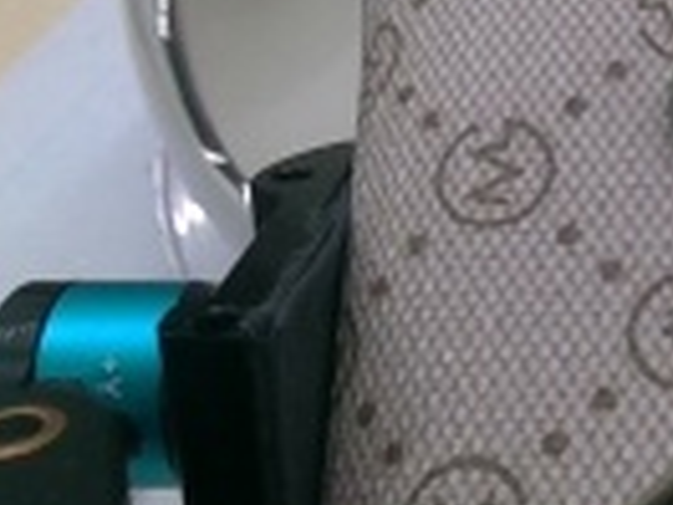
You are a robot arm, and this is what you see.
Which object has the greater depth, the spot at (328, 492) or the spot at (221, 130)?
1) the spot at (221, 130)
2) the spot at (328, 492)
1
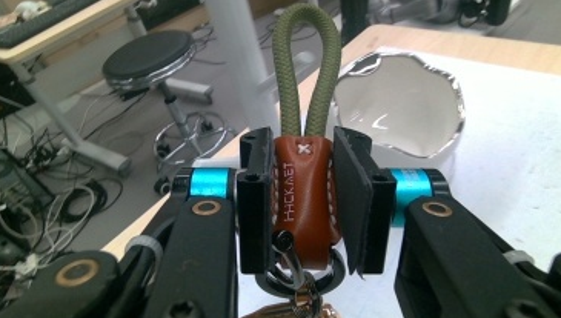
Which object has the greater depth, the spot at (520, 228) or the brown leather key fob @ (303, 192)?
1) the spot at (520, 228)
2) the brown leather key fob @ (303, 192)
1
